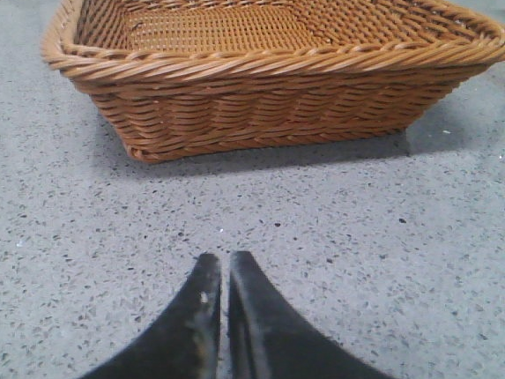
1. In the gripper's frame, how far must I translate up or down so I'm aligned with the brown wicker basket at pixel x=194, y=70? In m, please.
0.051 up
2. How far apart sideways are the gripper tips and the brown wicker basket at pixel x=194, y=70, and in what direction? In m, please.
0.011 left
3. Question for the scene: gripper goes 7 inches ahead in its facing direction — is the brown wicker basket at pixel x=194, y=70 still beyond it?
no
